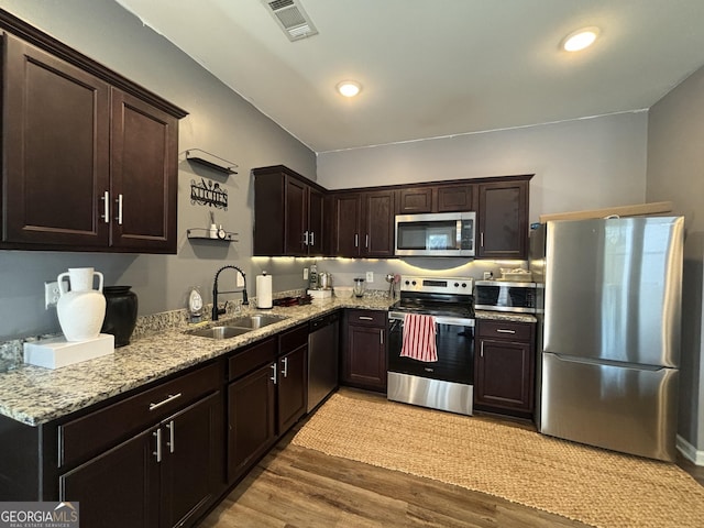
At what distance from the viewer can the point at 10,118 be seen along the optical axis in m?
1.08

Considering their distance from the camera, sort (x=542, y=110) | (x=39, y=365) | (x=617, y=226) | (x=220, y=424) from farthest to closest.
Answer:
(x=542, y=110) > (x=617, y=226) > (x=220, y=424) > (x=39, y=365)

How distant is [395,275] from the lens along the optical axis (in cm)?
367

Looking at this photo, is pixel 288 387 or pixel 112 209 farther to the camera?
pixel 288 387

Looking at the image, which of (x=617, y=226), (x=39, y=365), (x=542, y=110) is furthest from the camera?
(x=542, y=110)

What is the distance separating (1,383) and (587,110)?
4.53 metres

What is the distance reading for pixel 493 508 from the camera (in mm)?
1710

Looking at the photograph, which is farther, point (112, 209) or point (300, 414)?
point (300, 414)

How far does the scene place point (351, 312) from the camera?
3.15 metres

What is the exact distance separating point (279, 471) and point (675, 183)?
3.84 meters

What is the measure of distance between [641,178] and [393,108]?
101 inches

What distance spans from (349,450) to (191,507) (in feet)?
3.58

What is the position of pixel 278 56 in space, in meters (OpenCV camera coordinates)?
(-0.54, -1.52, 2.14)

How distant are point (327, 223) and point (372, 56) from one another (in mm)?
1874

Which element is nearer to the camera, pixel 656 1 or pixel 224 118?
pixel 656 1

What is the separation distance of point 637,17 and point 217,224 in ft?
10.4

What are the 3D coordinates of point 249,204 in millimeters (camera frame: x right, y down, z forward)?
(-986, -575, 2805)

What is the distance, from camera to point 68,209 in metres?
1.26

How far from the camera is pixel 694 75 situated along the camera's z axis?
7.44 ft

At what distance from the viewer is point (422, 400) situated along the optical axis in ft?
9.39

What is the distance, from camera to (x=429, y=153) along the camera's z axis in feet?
11.8

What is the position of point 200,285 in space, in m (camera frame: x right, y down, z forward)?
(-1.20, 0.17, 2.33)

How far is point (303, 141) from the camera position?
3736 mm
